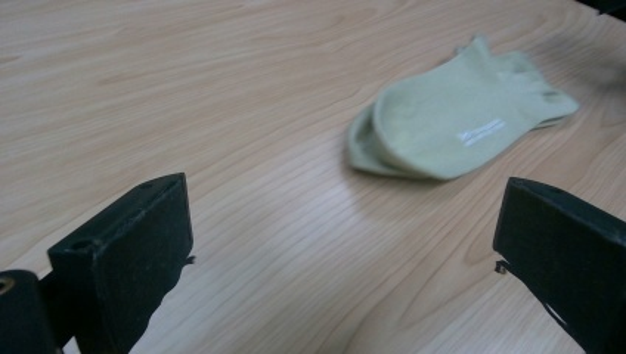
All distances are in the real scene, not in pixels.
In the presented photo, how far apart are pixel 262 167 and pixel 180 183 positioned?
0.10 meters

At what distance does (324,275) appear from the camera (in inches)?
5.75

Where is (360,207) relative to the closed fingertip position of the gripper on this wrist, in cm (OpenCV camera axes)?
(1.6, 0.9, 5.8)

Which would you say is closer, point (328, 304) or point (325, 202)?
point (328, 304)

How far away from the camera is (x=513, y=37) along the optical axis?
0.32 m

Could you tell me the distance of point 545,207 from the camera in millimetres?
74

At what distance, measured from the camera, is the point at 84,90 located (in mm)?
207

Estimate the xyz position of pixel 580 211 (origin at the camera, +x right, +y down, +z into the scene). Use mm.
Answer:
(58, 7, 69)

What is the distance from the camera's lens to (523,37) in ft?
1.06

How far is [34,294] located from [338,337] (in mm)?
108

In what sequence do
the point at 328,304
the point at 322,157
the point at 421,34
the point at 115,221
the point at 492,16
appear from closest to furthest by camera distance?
the point at 115,221, the point at 328,304, the point at 322,157, the point at 421,34, the point at 492,16

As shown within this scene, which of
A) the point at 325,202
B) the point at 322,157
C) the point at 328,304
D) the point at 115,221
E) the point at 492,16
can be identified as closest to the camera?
the point at 115,221

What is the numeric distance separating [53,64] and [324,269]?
23.4cm

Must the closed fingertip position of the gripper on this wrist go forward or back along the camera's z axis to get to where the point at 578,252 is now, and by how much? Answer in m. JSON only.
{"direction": "back", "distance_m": 0.047}

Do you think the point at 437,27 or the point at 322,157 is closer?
the point at 322,157

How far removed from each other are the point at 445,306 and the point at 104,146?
0.20 m

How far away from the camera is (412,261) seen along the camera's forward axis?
15.5cm

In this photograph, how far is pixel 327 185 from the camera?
179mm

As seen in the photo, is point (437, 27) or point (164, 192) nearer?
point (164, 192)

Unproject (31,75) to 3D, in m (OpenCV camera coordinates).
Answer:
(-0.187, -0.068, 0.212)

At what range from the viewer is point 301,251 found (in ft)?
0.50

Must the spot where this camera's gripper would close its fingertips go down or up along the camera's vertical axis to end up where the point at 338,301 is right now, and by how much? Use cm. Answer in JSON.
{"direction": "down", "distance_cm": 4.7}

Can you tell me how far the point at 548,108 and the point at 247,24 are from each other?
0.25 meters

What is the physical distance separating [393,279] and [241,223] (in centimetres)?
7.7

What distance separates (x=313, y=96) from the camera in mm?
226

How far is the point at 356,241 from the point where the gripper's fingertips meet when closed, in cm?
5.3

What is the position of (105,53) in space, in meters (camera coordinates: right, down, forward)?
(-0.154, -0.092, 0.235)
